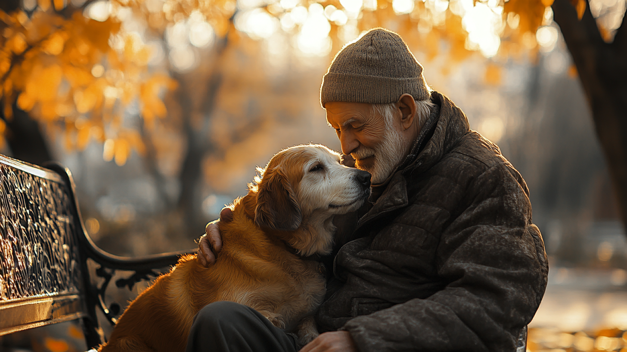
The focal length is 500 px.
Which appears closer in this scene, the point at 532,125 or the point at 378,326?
the point at 378,326

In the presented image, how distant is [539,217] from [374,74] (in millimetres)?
20417

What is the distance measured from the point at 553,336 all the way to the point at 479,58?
695 centimetres

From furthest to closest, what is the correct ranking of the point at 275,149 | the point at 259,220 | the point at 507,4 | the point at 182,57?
1. the point at 275,149
2. the point at 182,57
3. the point at 507,4
4. the point at 259,220

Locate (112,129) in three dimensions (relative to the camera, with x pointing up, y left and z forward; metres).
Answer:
(0.72, 3.15, 7.77)

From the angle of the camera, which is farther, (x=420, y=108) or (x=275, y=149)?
(x=275, y=149)

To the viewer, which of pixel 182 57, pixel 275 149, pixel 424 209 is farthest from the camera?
pixel 275 149

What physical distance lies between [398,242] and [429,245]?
15 centimetres

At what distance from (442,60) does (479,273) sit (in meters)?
7.86

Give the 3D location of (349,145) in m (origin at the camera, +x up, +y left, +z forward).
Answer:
(0.18, -0.21, 2.84)

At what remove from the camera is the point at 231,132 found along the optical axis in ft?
63.4

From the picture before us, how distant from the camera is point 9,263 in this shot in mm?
2471

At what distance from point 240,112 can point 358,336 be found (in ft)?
58.9

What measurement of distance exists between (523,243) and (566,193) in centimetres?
2088

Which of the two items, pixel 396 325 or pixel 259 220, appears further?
pixel 259 220

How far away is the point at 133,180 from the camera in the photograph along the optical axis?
161 feet

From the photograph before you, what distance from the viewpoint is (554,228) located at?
20.0 meters

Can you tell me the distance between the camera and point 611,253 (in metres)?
15.0

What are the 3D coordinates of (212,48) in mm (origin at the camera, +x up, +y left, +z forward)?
(4410, 3514, 17234)

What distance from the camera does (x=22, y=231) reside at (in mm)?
2709

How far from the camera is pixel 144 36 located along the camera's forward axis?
52.5 ft

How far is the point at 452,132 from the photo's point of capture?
2557mm

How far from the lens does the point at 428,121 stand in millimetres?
2654
